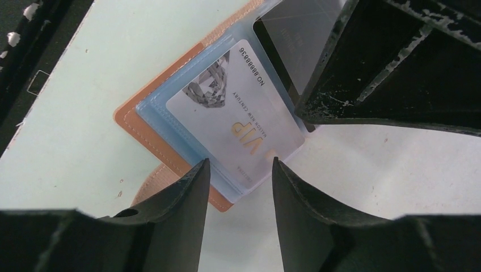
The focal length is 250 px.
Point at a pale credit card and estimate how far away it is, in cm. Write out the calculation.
Location: (227, 107)
Endpoints: (205, 148), (276, 90)
Apparent size = √((276 − 205)² + (148 − 90)²) = 92 px
True size ≈ 5.4 cm
Depth = focal length × true size ÷ apparent size = 250 × 5.4 ÷ 92 = 14.7 cm
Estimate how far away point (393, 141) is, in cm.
24.4
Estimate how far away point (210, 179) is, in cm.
14.7
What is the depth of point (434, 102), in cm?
9.0
